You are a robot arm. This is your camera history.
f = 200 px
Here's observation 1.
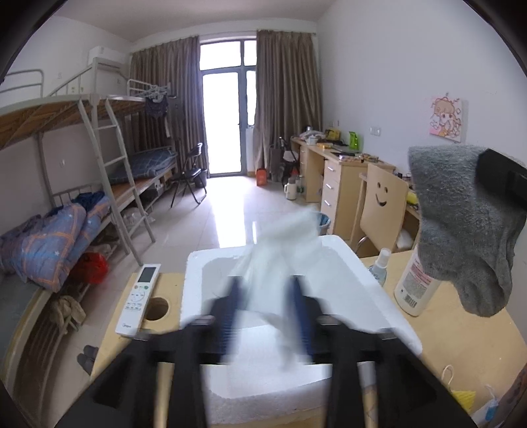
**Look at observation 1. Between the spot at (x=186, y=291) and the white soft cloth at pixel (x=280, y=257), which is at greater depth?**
spot at (x=186, y=291)

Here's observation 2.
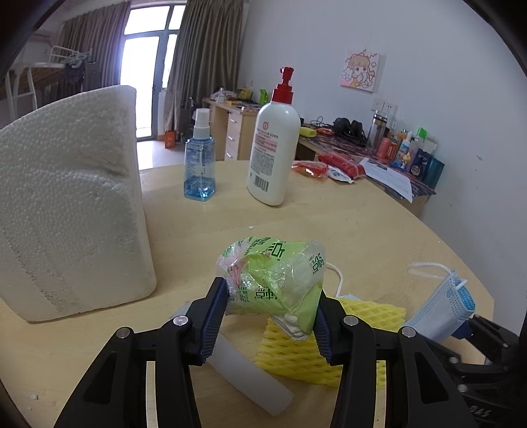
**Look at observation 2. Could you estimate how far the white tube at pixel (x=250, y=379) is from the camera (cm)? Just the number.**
10.9

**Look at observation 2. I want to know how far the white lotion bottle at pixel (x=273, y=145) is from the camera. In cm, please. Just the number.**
24.3

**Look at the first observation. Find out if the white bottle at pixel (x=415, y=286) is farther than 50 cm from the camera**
no

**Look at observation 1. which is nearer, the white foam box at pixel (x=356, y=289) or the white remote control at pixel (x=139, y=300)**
white foam box

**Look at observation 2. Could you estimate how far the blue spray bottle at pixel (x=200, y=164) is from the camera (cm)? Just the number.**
25.4

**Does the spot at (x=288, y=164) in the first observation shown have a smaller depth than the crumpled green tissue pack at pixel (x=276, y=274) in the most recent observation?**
no

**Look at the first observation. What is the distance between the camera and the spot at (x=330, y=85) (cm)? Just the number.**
238.1

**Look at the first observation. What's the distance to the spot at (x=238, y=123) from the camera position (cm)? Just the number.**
316.2

